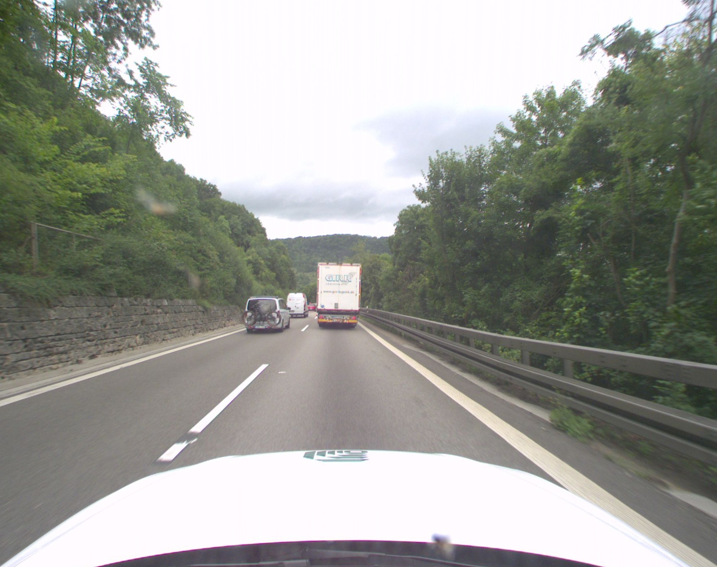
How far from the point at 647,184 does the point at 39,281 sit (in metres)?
16.1

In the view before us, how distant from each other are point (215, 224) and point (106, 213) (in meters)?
17.3

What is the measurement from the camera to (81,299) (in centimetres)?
1013

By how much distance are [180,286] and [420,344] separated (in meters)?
11.7

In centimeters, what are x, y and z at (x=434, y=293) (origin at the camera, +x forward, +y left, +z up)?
(3593, -665, -95)

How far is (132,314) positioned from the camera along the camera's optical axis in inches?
498

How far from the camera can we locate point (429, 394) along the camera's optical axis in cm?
656

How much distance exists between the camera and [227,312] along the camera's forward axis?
24396 mm

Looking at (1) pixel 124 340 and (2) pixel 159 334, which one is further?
(2) pixel 159 334

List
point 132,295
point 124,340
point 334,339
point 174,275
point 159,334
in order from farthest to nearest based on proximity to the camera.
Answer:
1. point 174,275
2. point 334,339
3. point 159,334
4. point 132,295
5. point 124,340

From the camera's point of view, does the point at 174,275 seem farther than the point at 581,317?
Yes

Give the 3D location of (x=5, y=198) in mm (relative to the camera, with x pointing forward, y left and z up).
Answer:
(8015, 7621, 1797)

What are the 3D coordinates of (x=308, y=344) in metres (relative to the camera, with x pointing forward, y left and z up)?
(14.44, 1.91, -2.26)

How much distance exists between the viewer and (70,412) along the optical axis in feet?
17.2

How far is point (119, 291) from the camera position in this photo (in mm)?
12303

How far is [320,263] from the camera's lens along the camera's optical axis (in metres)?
22.4

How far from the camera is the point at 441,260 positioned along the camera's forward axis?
89.1 ft

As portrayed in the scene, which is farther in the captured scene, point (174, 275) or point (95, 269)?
point (174, 275)

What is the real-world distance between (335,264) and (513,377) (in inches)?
650

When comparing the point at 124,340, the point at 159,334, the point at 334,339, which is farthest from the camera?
the point at 334,339

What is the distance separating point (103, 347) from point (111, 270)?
248 centimetres

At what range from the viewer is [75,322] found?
9582mm

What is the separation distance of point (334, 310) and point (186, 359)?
41.4ft
